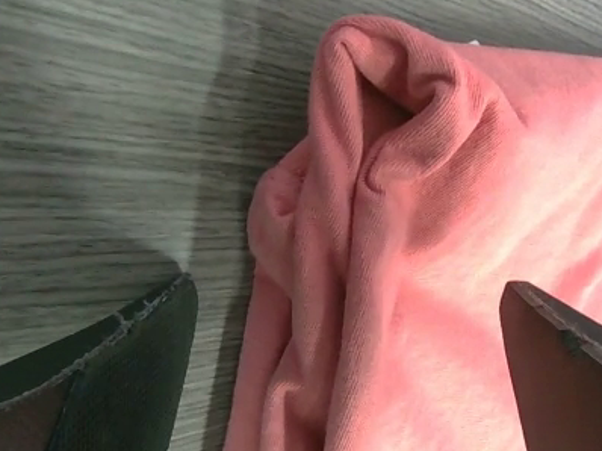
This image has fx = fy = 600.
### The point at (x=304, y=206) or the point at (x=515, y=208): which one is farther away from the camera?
the point at (x=515, y=208)

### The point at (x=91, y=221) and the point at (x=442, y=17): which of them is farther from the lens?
the point at (x=442, y=17)

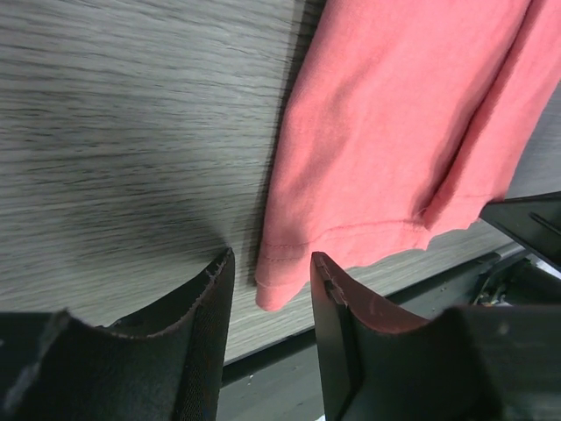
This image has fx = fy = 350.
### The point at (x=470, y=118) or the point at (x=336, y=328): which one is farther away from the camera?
the point at (x=470, y=118)

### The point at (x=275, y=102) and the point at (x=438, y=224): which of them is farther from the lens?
the point at (x=438, y=224)

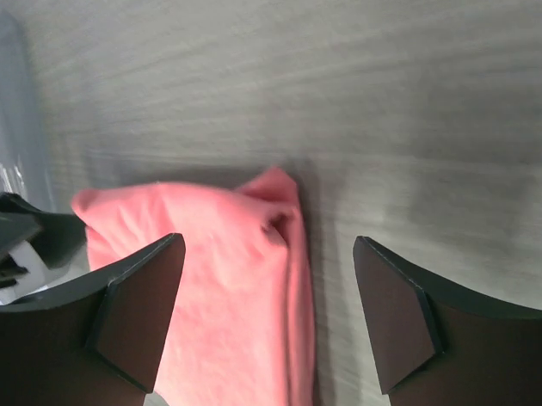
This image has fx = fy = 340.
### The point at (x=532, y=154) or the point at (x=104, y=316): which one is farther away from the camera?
the point at (x=532, y=154)

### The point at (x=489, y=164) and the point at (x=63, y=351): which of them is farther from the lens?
the point at (x=489, y=164)

